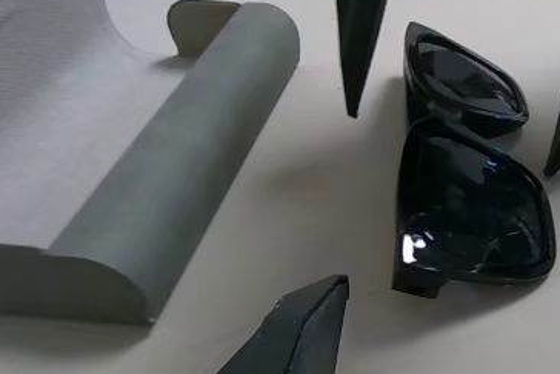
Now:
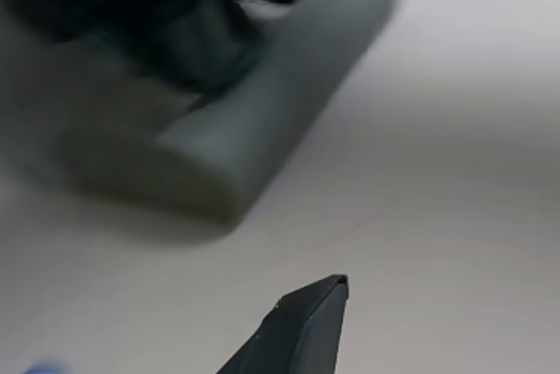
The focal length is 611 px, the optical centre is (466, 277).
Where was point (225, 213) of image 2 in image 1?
[138, 314]
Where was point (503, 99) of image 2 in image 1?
hidden
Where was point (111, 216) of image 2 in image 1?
[4, 332]
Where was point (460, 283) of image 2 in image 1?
[406, 360]
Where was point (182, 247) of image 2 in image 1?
[92, 359]
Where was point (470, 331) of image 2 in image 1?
out of view
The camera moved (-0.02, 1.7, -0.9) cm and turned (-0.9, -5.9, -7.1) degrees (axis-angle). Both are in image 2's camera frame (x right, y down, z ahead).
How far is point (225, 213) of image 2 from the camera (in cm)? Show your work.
Match in image 1: (138, 314)
Lens distortion: small
Corrected for the turn = (138, 314) rotated by (0.9, 5.9, 7.1) degrees = (214, 268)
Parallax in y = 268 − 213 = 55 px
Pixels from centre = 268 − 277 = -9 px
Depth = (focal length × move down − pixels from centre × move ahead) ÷ parallax = (611 × 1.7 − (-9) × (-0.9)) ÷ 55 = (1038.7 − 8.1) ÷ 55 = 1030.6 ÷ 55 = 18.7 cm
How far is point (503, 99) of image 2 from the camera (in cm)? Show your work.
Match in image 1: hidden, so can't triangulate
Depth by eye ≈ 24.4 cm
